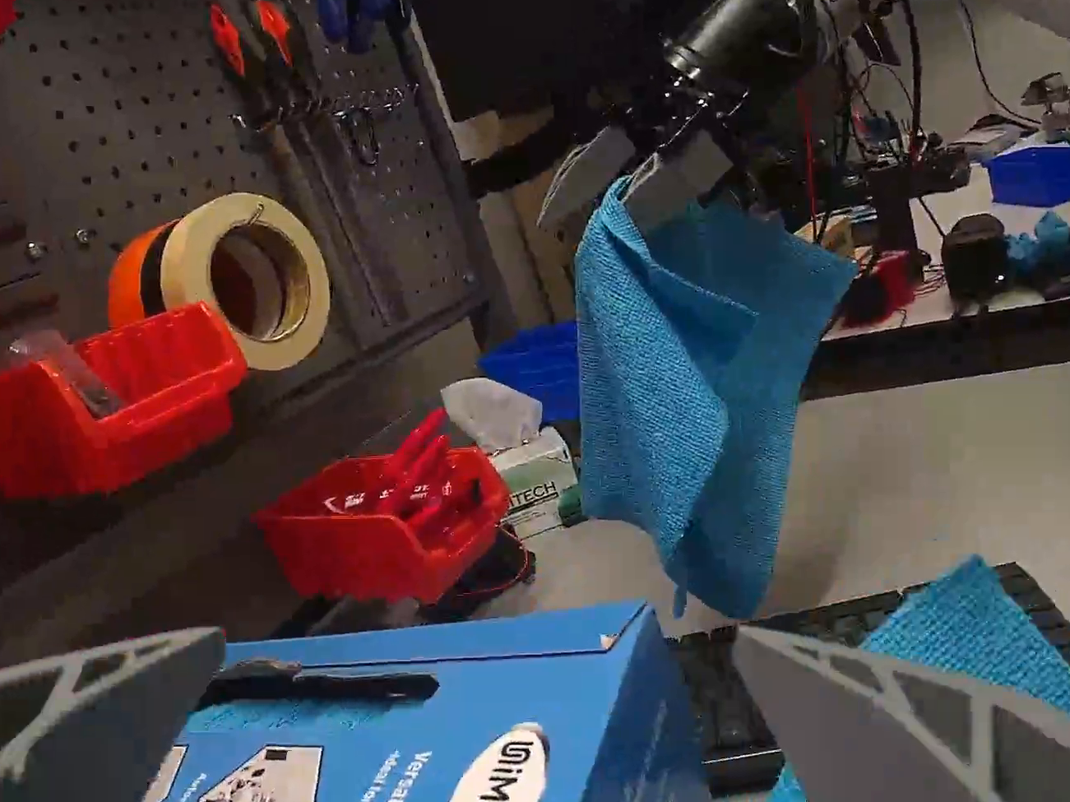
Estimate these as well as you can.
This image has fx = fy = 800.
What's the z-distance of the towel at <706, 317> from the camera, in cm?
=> 40.2
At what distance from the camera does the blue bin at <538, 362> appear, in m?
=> 0.803
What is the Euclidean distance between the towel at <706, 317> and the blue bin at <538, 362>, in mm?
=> 405
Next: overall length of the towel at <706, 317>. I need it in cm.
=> 18.5
